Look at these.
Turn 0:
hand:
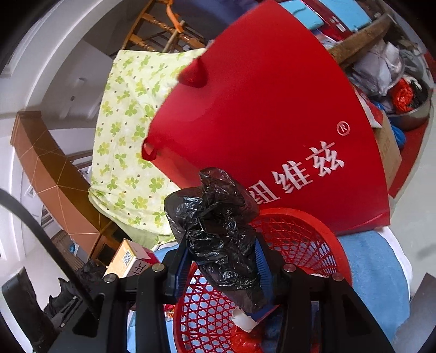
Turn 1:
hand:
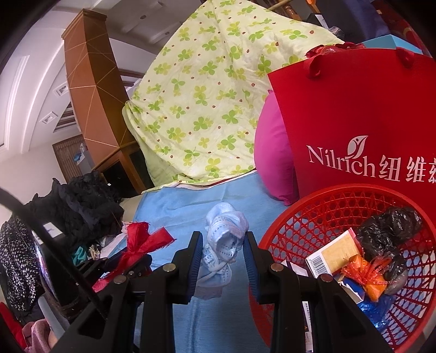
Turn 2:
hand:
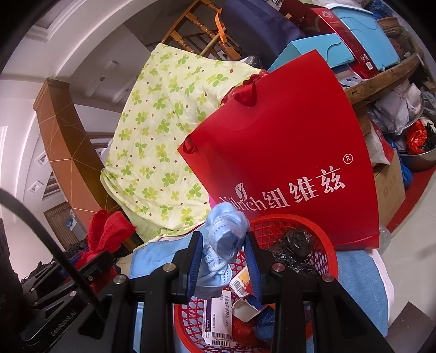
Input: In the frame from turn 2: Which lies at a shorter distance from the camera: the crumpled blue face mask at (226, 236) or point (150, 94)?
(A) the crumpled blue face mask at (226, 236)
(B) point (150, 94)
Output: (A)
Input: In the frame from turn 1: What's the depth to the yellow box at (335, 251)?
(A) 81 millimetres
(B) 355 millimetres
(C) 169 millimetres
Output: (C)
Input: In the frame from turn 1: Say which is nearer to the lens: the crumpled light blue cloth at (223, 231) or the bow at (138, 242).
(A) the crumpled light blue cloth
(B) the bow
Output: (A)
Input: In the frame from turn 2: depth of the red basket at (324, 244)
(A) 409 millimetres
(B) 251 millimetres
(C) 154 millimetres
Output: (C)
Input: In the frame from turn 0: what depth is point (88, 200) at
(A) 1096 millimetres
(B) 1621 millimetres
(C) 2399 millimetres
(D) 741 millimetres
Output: (A)
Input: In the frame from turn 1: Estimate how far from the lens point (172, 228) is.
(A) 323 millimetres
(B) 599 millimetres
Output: (B)
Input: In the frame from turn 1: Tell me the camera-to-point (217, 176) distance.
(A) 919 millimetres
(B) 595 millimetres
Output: (A)
